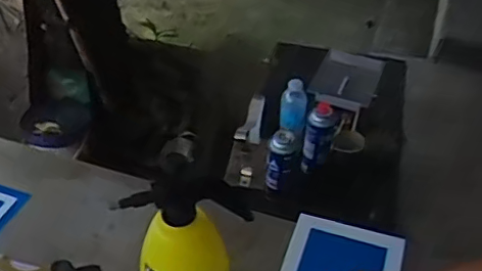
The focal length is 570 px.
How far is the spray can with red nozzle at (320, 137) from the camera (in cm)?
137.0
